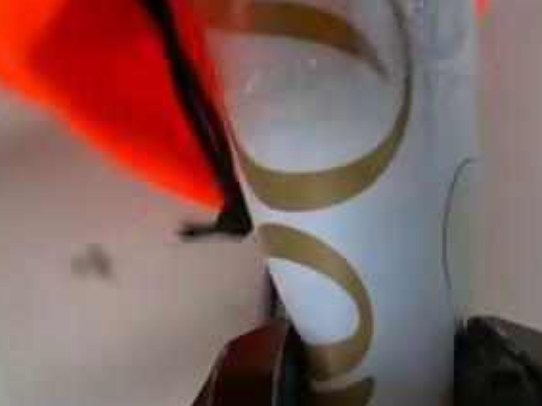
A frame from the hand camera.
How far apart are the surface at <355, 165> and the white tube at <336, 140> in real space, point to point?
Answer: 0.3cm
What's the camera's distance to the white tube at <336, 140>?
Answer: 7.3cm
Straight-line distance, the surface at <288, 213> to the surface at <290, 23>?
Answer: 1.8cm
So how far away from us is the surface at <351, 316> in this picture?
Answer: 7.8cm
